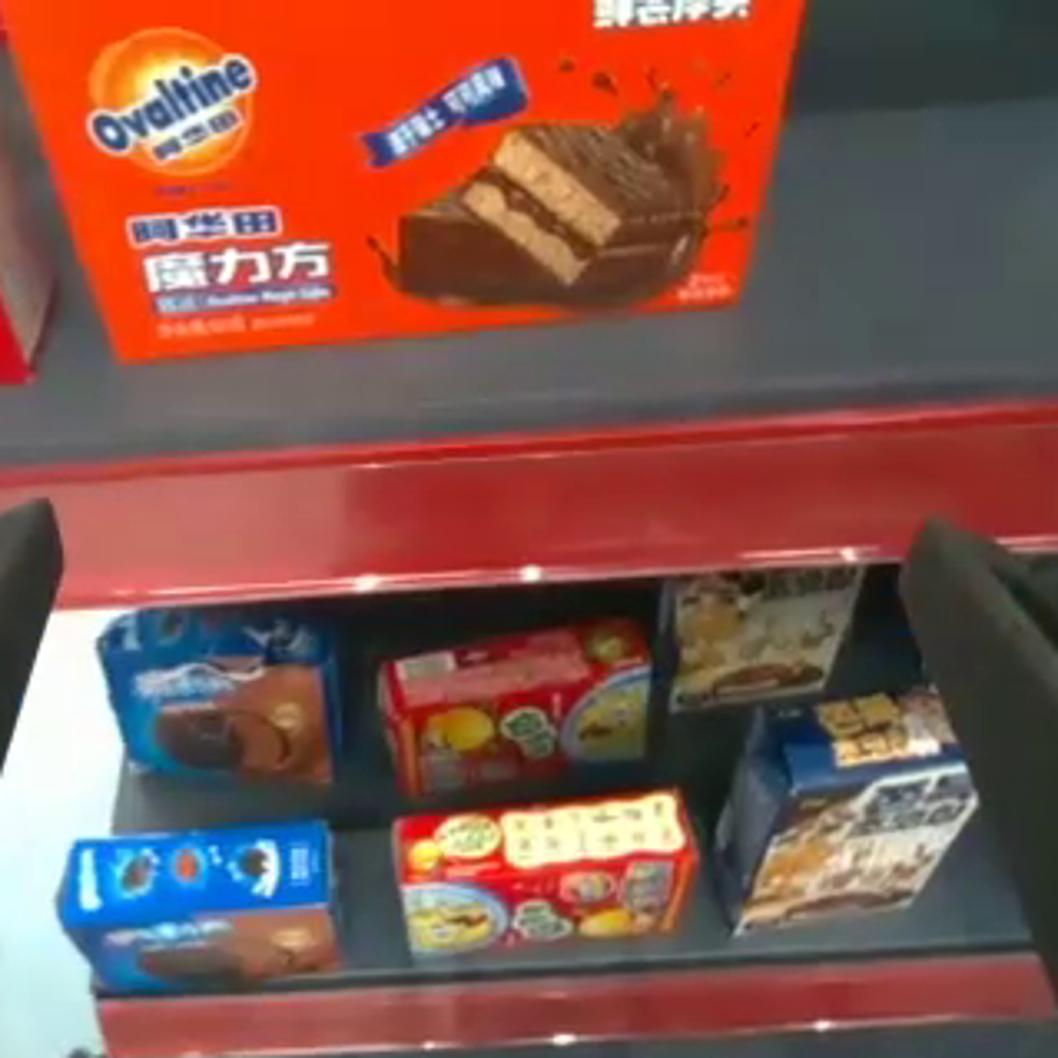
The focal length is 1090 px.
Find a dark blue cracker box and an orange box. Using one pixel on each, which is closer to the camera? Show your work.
Dark blue cracker box: at (190, 910), depth ≈ 50.4 cm
Orange box: at (369, 167), depth ≈ 24.7 cm
Compare the depths: 24.7 < 50.4
Closer: orange box
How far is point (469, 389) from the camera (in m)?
0.268
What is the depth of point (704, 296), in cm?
28.1
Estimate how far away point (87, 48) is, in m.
0.222
